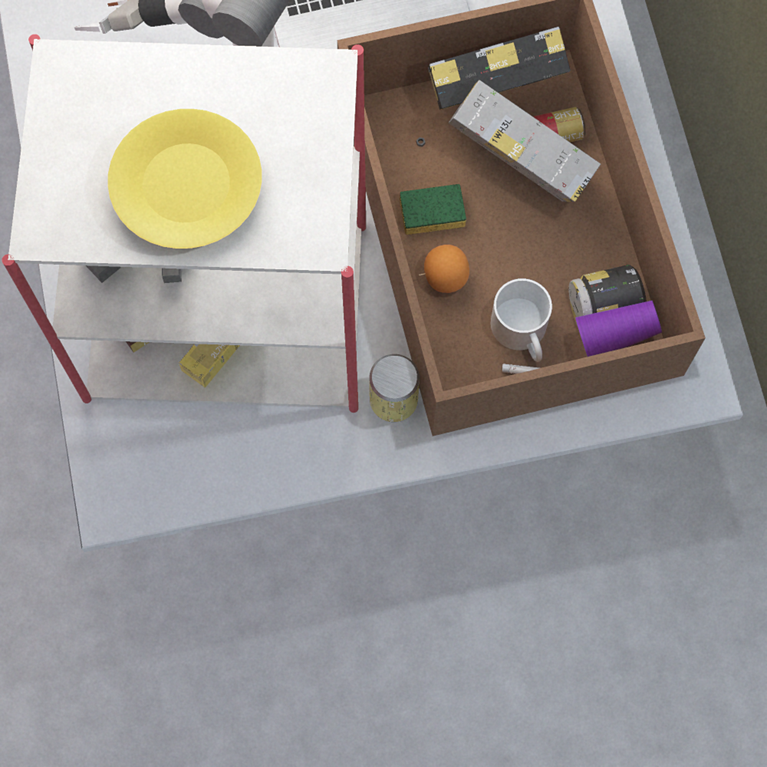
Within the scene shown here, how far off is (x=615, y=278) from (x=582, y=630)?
831mm

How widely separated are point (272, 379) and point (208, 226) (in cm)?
54.9

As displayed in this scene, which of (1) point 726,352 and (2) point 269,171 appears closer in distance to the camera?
(2) point 269,171

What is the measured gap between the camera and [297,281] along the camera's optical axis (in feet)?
7.204

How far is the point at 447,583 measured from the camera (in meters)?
2.985

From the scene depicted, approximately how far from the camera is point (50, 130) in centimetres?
196.9

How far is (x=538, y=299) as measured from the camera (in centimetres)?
244.9

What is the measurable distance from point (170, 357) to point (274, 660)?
750 mm

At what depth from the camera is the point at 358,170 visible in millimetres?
2249

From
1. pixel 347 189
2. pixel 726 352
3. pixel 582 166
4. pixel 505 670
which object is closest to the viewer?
pixel 347 189

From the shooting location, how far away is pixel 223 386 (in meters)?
2.430

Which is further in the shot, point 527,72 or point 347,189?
point 527,72

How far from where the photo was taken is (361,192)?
2.388 metres

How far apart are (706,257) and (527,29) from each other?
84.9 cm

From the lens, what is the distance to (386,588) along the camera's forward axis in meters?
2.982

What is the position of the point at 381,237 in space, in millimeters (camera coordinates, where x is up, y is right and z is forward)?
(227, -3, 2469)

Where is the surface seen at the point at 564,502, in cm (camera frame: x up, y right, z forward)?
(-22.7, 34.6, 303.5)
